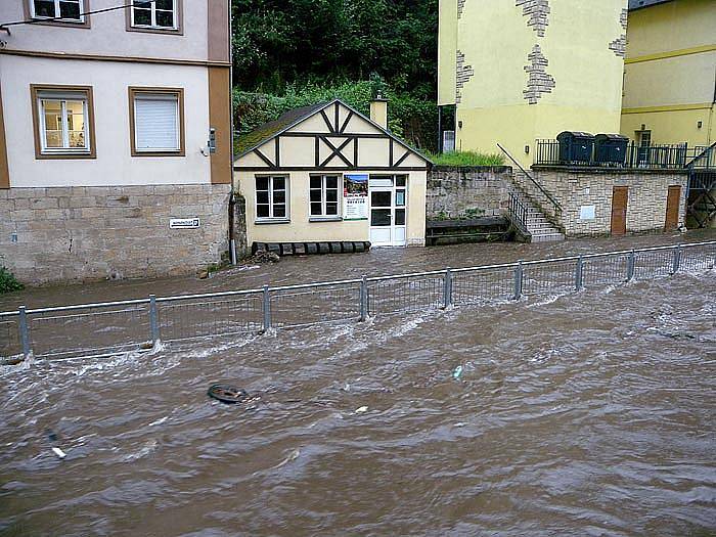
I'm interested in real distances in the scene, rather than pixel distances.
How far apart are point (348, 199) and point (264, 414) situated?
12675mm

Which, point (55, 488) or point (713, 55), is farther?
point (713, 55)

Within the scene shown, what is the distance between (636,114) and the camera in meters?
31.6

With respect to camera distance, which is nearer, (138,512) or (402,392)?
(138,512)

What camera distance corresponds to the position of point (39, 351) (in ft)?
30.8

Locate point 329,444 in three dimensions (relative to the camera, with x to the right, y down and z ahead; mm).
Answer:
(-296, 1849, 7422)

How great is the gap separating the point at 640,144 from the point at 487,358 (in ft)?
81.1

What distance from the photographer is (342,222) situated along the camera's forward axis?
66.4 feet

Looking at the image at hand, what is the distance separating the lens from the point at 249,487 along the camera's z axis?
655cm

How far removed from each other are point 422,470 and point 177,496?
2.32 m

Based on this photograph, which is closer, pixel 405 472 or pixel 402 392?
pixel 405 472

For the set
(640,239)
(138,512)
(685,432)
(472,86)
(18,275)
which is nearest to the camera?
(138,512)

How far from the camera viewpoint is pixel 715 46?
28.1 metres

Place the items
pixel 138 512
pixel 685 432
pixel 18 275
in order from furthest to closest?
pixel 18 275
pixel 685 432
pixel 138 512

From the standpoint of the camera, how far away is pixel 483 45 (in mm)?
27594

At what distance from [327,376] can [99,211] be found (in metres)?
8.73

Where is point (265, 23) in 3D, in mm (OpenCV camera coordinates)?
(-3878, -10284, 29578)

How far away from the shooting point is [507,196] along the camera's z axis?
23750 millimetres

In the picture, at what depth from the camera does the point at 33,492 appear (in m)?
6.41

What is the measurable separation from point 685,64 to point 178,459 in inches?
1141

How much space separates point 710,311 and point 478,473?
831cm

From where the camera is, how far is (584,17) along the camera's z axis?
85.1ft

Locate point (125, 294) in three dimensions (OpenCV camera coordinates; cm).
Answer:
(-482, 53, 1462)
